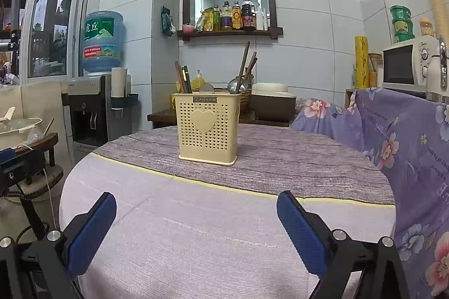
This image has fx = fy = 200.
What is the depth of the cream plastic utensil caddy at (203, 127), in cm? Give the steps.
Real span: about 13.4 cm
Opposite edges: (177, 126), (237, 129)
Span in pixels = sqrt((237 - 177)^2 + (129 - 126)^2) = 60 px
Depth = focal length * real span / span in pixels = 200 * 13.4 / 60 = 44.7 cm
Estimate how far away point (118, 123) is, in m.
1.15
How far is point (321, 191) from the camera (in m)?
0.30
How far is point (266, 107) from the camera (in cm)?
91.6
